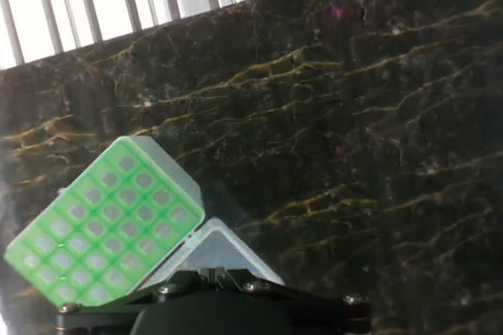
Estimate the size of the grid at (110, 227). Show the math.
Actual span ≈ 12.7 cm
Edges: (44, 294), (165, 173)
Span in the image = sqrt((165 - 44)^2 + (294 - 173)^2) = 171 px
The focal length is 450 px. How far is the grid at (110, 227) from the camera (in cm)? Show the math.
Depth = focal length * actual span / span in the image = 450 * 12.7 / 171 = 33.4 cm
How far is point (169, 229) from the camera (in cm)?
32.6
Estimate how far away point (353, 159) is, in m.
0.457
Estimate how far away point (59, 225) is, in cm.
32.4
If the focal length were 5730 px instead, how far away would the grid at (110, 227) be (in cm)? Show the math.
Depth = focal length * actual span / span in the image = 5730 * 12.7 / 171 = 425.6 cm
